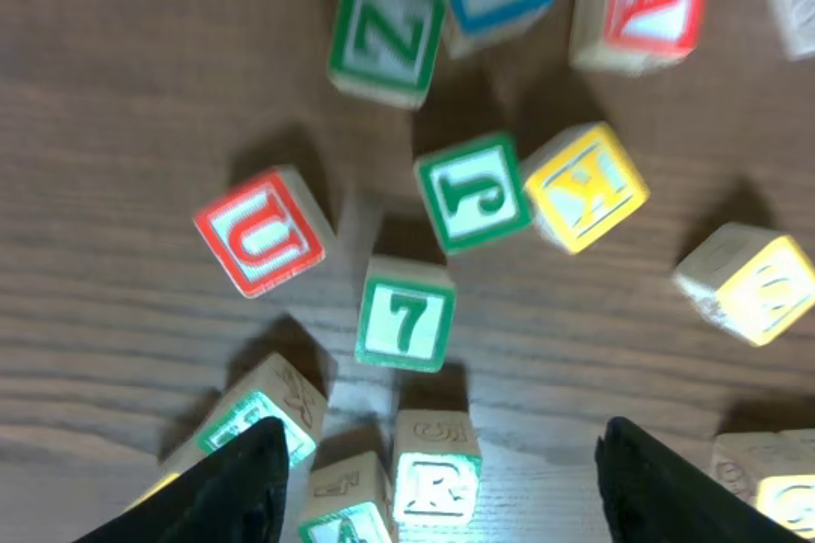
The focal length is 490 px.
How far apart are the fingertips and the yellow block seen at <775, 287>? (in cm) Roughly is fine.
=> 14 centimetres.
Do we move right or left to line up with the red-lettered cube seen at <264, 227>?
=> Left.
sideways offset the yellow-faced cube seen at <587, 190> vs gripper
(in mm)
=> Right 48 millimetres.
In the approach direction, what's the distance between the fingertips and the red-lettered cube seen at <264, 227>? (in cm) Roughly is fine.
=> 7 centimetres.
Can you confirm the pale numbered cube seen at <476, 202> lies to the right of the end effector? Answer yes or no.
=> Yes.
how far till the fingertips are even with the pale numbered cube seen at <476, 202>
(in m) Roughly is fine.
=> 0.08 metres.
